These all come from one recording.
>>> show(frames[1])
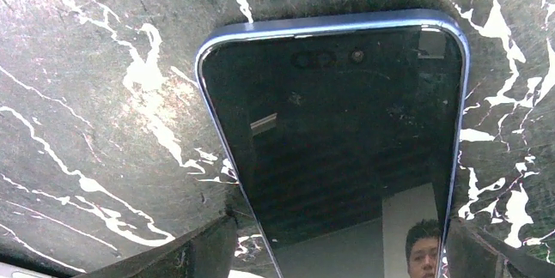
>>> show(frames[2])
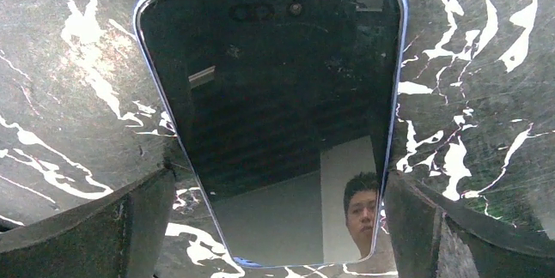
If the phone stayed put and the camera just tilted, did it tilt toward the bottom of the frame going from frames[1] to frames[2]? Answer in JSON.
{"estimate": "yes"}
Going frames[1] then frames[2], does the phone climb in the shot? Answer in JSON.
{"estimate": "yes"}
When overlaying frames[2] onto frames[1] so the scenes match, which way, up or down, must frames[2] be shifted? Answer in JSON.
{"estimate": "down"}
